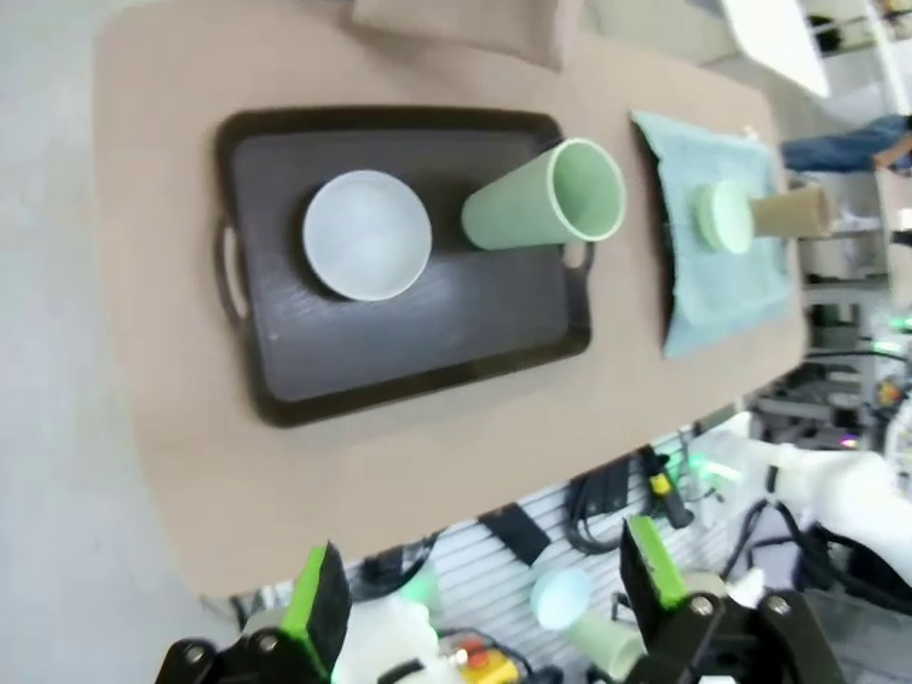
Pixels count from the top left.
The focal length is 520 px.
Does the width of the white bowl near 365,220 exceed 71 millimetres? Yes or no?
yes
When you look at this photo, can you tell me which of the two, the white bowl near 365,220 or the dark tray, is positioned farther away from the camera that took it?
the dark tray
